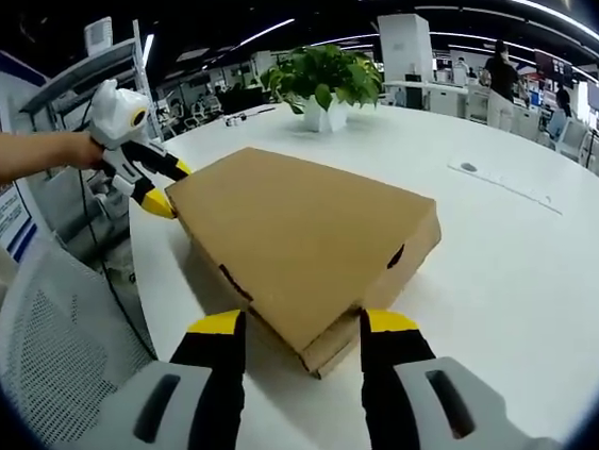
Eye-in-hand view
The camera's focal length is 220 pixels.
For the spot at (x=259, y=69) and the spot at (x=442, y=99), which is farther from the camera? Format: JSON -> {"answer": "spot at (x=259, y=69)"}
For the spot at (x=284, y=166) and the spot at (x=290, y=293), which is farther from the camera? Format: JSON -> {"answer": "spot at (x=284, y=166)"}
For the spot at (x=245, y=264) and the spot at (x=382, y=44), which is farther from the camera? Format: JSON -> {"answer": "spot at (x=382, y=44)"}
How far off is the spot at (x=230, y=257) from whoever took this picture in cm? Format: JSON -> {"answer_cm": 15.0}
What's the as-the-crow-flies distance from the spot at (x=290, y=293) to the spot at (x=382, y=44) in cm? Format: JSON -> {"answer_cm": 607.1}
